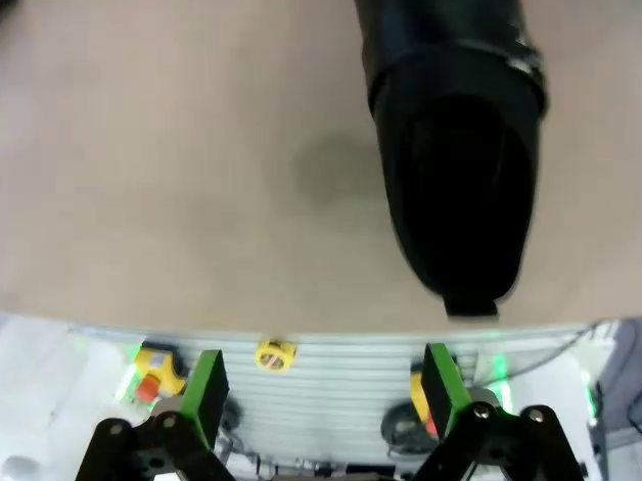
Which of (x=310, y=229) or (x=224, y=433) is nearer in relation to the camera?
(x=310, y=229)

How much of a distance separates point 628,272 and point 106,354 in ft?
2.711

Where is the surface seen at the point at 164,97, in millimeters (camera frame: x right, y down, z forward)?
(-107, -99, 225)

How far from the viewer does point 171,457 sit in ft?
0.260

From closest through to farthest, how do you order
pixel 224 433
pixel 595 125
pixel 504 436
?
pixel 504 436 → pixel 595 125 → pixel 224 433

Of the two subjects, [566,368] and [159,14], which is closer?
[159,14]

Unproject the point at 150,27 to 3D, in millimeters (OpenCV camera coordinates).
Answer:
(-111, -141, 197)

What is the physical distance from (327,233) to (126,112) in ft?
0.574

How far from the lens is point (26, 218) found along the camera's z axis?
1.035ft

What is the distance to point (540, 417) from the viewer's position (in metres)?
0.086

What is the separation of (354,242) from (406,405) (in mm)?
447

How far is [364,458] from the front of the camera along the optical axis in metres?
0.753

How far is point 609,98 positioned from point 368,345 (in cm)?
44.9

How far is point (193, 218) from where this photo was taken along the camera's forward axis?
0.278m

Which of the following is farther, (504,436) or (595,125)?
(595,125)

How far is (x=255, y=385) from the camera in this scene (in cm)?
64.4

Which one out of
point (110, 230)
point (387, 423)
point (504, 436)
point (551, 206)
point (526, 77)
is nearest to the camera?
point (504, 436)

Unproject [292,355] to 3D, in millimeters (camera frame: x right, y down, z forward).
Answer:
(-43, 178, 550)

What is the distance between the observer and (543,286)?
259 millimetres

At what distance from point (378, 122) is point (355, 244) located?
0.144 m

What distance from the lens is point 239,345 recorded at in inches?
22.95

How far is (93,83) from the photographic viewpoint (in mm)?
223

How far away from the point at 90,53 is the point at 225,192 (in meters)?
0.152
